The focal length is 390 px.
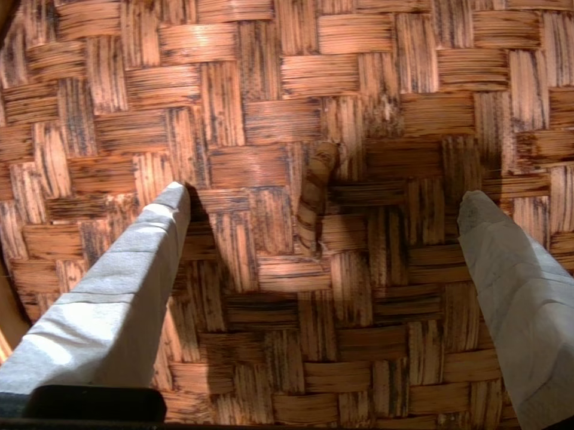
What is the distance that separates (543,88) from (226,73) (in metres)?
0.11

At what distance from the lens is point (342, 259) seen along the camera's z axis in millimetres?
143

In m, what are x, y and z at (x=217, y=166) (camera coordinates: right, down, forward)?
(-0.025, -0.017, 0.140)

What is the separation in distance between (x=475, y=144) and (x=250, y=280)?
0.09 metres

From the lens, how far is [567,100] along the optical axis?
13.1 centimetres

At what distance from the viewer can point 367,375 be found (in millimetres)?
151

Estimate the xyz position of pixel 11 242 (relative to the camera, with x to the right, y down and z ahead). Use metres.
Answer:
(-0.108, 0.011, 0.153)

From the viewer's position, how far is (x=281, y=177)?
5.47 inches

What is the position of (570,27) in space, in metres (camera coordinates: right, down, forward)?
(0.094, -0.062, 0.127)

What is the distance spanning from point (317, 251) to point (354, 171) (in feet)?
0.11

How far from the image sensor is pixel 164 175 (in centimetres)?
14.2

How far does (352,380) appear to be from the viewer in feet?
0.50

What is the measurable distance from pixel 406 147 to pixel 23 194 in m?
0.14

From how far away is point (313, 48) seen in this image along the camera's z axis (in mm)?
131

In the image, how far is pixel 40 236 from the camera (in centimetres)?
15.1

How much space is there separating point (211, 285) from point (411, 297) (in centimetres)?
7.5

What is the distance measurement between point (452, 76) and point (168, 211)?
10.4 centimetres

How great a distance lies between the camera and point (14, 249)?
0.15 metres
